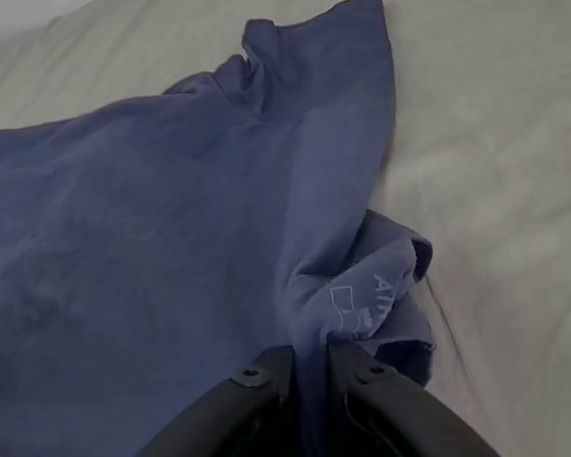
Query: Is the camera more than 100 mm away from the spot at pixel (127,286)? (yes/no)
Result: yes
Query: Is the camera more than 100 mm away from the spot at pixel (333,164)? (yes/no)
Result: yes
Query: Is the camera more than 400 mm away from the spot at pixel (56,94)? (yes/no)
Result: yes
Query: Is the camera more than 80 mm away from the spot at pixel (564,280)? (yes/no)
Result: yes
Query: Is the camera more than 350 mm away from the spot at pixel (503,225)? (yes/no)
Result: no
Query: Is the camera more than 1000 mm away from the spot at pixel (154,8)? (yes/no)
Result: no
